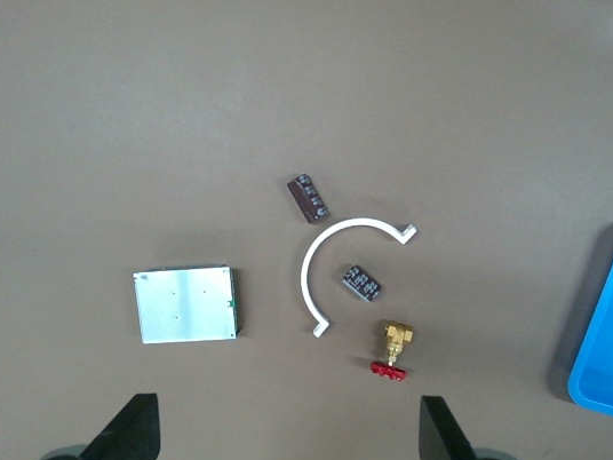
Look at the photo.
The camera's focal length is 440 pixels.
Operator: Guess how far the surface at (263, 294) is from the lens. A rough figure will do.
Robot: approximately 24 inches
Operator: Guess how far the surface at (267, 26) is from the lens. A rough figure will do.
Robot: approximately 23 inches
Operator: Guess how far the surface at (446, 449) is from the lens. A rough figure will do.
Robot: approximately 4 inches
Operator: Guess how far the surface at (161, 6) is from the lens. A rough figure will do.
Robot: approximately 23 inches
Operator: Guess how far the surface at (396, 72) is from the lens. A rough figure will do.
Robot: approximately 23 inches
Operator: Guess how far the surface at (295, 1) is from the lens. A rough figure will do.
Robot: approximately 23 inches
